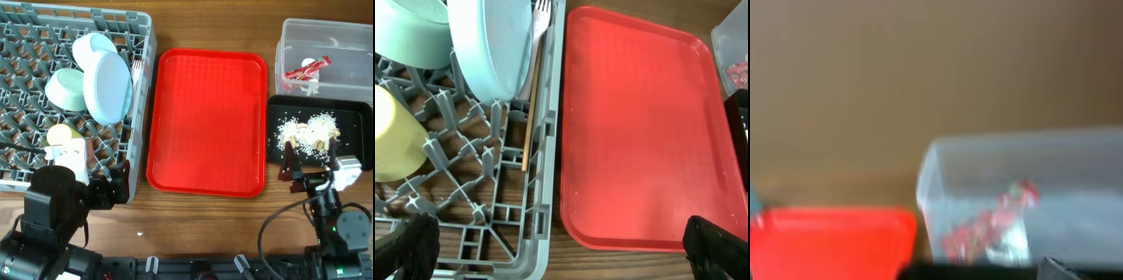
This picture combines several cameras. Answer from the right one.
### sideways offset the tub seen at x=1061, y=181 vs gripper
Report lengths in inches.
right: 9.6

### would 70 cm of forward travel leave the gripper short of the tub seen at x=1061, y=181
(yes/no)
no

